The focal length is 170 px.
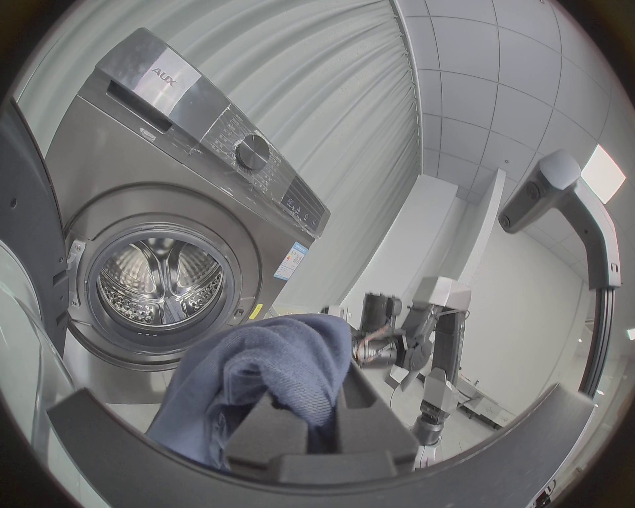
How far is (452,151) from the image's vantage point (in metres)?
1.830

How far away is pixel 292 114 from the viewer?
0.771 metres

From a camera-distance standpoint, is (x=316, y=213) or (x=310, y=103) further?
(x=310, y=103)

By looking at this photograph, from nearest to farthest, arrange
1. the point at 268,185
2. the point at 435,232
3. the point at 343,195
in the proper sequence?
1. the point at 268,185
2. the point at 343,195
3. the point at 435,232

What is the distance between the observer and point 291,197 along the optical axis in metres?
0.371

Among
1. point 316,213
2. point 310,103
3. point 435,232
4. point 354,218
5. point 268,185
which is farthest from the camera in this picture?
point 435,232

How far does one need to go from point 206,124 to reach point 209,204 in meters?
0.134

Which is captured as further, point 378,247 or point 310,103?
point 378,247

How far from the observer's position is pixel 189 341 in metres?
0.346

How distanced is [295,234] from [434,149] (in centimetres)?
290.5

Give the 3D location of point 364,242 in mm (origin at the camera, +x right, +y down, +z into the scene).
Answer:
(610, -137, 2148)

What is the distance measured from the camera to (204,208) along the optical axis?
0.867ft

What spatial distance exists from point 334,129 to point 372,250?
181.6cm

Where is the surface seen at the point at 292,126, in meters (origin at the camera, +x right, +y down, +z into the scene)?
(-0.135, -0.702, 0.815)

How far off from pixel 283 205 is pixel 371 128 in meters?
1.419

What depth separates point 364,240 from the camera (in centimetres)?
211.8

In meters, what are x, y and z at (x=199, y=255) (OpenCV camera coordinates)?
(-0.451, 0.008, 0.583)

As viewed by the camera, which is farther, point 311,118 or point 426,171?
point 426,171

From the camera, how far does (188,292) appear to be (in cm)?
58.1

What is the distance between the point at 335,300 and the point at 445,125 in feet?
9.315

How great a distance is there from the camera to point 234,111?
0.211 meters

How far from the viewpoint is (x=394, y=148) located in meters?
1.666

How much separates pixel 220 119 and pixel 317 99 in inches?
37.18
